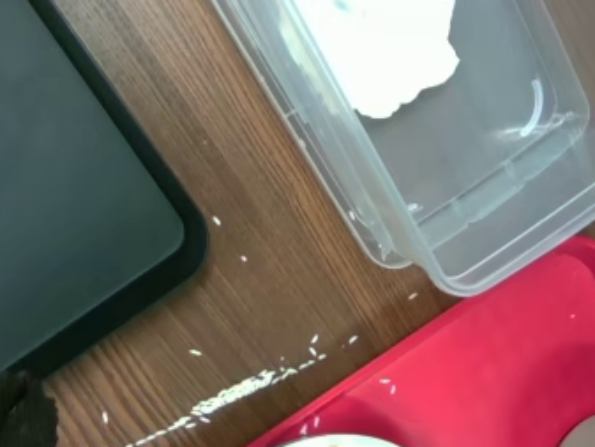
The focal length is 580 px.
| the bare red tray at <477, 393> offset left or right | right 10.3 cm |
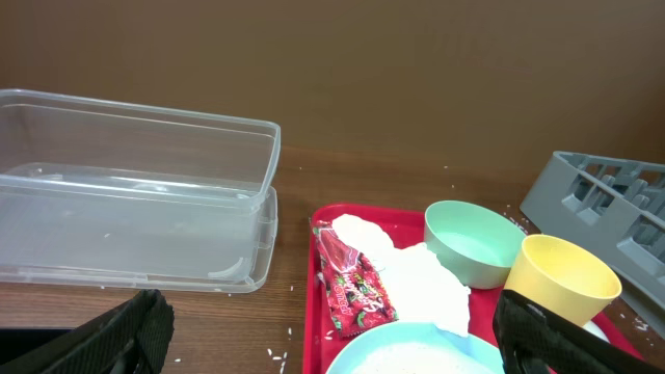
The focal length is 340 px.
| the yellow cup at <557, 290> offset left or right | right 17.5 cm |
